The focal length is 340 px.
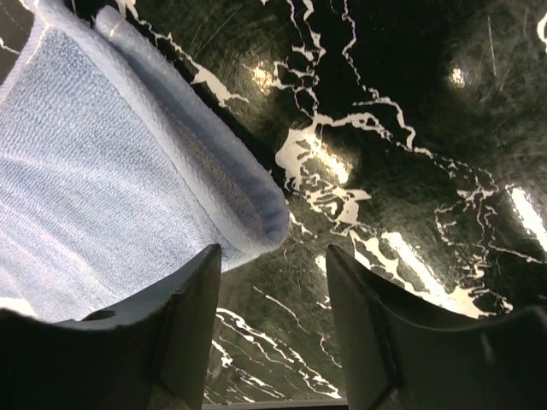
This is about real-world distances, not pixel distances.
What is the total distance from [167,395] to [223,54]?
10.3 cm

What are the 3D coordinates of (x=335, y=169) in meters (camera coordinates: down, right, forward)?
(-0.016, 0.023, 0.133)

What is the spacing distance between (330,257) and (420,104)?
0.216 ft

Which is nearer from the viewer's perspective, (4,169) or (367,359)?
(367,359)

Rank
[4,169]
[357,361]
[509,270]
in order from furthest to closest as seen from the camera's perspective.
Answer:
[4,169] → [509,270] → [357,361]

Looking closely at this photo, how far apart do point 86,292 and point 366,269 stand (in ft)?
0.696

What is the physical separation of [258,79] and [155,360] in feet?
0.302

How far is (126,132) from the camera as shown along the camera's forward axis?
0.436ft

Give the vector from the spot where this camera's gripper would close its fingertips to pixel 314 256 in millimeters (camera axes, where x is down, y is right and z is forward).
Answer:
(5, 21, 21)

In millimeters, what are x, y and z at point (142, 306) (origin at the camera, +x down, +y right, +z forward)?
(24, -33, 80)

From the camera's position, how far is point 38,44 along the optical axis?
116mm

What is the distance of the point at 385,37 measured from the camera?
9.8 centimetres

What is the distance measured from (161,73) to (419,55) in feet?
0.282

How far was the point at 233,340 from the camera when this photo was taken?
0.845ft

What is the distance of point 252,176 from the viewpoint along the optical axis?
0.136 meters

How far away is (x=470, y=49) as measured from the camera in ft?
0.312

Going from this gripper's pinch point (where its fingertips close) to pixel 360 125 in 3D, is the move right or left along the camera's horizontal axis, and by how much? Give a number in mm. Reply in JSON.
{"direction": "right", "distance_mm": 31}

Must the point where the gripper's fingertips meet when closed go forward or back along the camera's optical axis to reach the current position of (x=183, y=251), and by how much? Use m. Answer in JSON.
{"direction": "forward", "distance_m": 0.025}

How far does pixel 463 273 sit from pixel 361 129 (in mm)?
87

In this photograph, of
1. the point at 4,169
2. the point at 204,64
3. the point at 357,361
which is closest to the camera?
the point at 357,361

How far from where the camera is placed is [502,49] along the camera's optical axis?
9.3 centimetres

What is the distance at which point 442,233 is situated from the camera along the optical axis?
0.462ft

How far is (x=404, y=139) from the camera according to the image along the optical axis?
0.118 m

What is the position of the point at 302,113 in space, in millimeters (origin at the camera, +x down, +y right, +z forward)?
(-34, 9, 121)

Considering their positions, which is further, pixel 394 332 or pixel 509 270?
pixel 509 270

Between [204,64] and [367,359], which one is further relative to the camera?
[204,64]

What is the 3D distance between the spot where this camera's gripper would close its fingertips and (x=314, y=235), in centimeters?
2.3
